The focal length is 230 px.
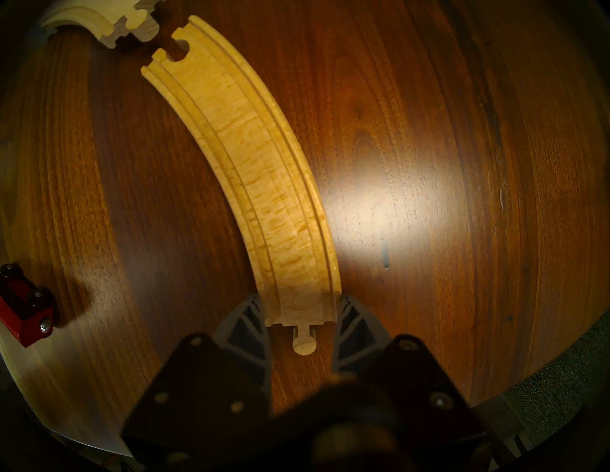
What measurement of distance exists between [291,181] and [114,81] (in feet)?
0.394

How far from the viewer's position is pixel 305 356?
12.7cm

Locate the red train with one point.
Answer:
(22, 303)

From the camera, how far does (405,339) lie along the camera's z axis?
0.247 feet

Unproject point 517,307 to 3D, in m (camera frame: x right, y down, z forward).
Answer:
(0.139, 0.047, 0.125)

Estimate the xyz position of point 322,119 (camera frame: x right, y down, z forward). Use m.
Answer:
(0.011, -0.057, 0.111)

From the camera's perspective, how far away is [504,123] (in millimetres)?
110

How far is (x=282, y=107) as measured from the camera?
0.110 m

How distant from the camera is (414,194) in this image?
116mm

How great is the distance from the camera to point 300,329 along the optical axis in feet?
0.360

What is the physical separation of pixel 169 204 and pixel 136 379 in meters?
0.117

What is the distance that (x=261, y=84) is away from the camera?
0.302ft

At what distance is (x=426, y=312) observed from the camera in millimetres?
124

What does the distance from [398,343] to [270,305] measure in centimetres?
5.8

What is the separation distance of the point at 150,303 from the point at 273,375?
8.2 cm
